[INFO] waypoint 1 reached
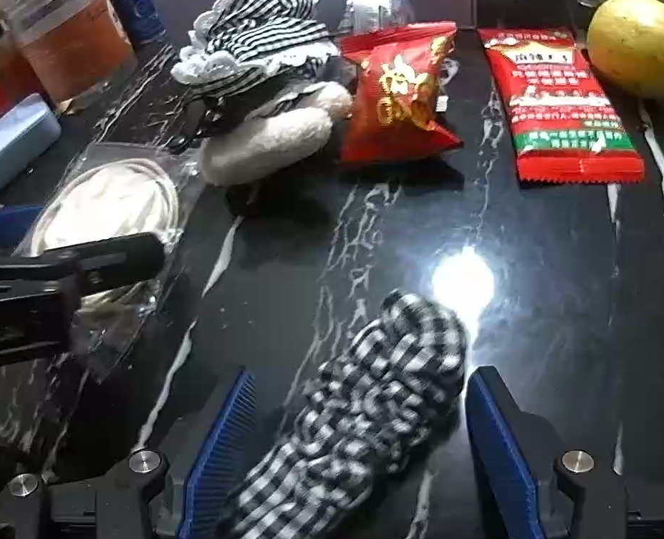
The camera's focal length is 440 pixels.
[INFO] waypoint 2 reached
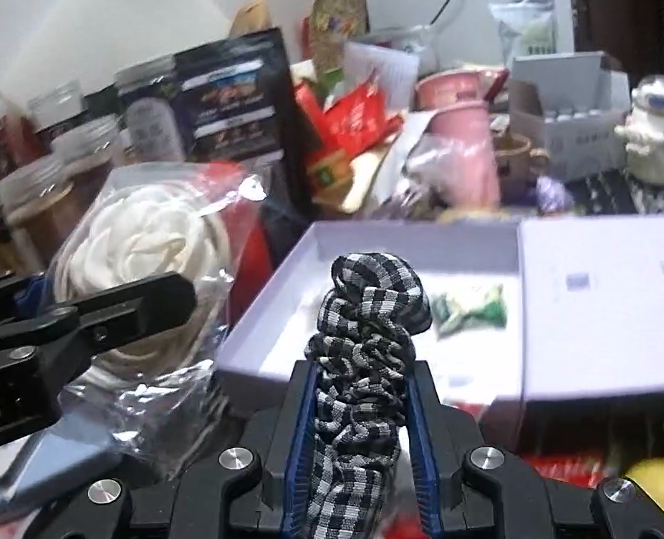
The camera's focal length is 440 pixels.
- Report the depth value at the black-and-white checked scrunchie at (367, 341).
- 0.114 m
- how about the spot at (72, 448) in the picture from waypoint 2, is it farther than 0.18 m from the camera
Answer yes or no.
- Yes
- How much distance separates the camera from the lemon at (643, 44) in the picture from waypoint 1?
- 0.146 m
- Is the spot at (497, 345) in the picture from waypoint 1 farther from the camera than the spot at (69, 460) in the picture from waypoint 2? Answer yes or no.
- No
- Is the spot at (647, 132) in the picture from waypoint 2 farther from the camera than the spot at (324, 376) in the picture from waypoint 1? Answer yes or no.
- Yes
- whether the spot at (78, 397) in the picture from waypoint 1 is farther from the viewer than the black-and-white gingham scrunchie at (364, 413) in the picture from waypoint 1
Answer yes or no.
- Yes
